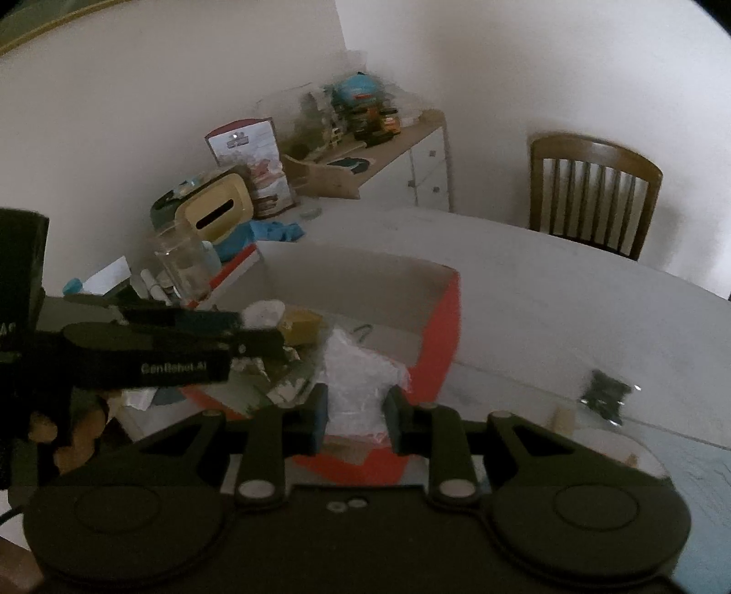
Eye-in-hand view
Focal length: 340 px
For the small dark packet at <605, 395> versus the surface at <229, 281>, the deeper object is the surface at <229, 281>.
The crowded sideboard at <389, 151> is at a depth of 852 mm.
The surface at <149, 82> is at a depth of 518 mm.
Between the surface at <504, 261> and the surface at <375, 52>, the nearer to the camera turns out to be the surface at <504, 261>.
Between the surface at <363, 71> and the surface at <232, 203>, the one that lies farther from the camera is the surface at <363, 71>.
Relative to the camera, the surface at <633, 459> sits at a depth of 229 mm.
